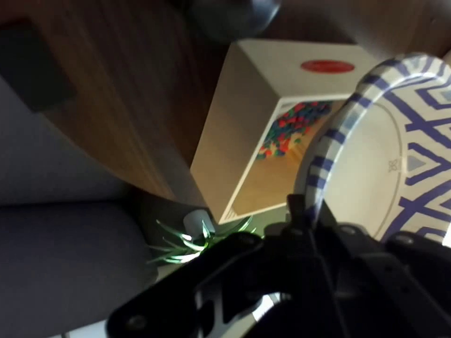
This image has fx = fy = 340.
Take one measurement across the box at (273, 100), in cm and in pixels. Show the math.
True span ≈ 15.2 cm
Edge pixels: (206, 203), (311, 43)
Span in pixels = √((311 − 206)² + (203 − 43)²) = 191 px
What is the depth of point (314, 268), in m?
0.097
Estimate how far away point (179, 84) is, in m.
0.239
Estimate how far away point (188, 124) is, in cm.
27.3
